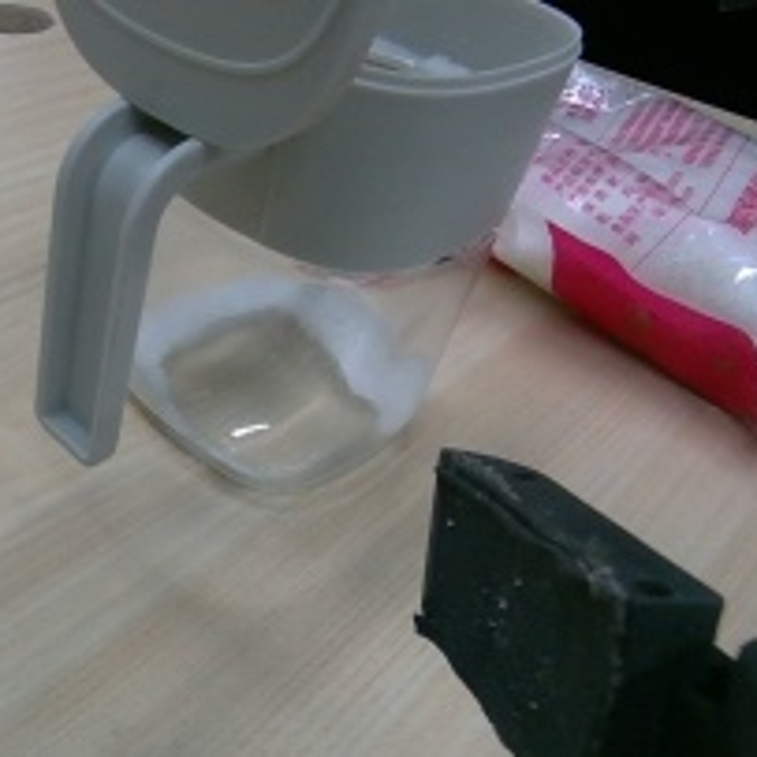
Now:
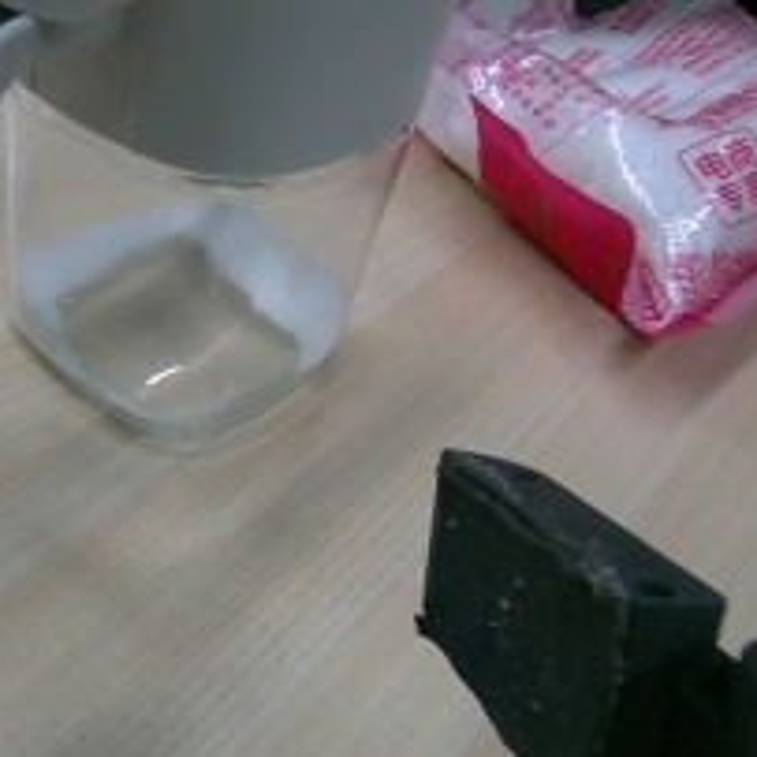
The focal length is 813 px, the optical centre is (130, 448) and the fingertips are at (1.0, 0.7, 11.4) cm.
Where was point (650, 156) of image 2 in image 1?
[741, 263]
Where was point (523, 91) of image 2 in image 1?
[596, 206]
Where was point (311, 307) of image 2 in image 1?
[392, 378]
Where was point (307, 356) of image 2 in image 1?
[387, 420]
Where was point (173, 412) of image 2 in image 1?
[269, 468]
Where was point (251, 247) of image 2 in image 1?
[341, 323]
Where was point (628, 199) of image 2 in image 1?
[734, 307]
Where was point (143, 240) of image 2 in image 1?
[239, 310]
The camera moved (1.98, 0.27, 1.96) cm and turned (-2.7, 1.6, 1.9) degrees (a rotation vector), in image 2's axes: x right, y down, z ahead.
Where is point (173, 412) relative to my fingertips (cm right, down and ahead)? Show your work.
In image 1: (269, 468)
Lens distortion: small
Without the rotation = (269, 468) rotated by (2.7, -1.6, -1.9) degrees = (246, 425)
Disparity in x = 246 - 173 = 73 px
Pixels from centre = 246 - 130 = 116 px
Depth = (focal length × move right - pixels from centre × move ahead) / disparity = (813 × 1.98 - 116 × 1.96) / 73 = (1609.74 - 227.36) / 73 = 1382.38 / 73 = 18.9 cm
Right of the camera = (x - centre x) × depth / focal length = (173 - 130) × 18.9 / 813 = 1.0 cm
Down from the camera = (y - centre y) × depth / focal length = (412 - 448) × 18.9 / 813 = -0.8 cm
Offset = (right, down, depth) - fingertips = (1.0, -0.8, 18.9) - (1.0, 0.7, 11.4) = (0.0, -1.5, 7.5) cm
Between the fingers? no
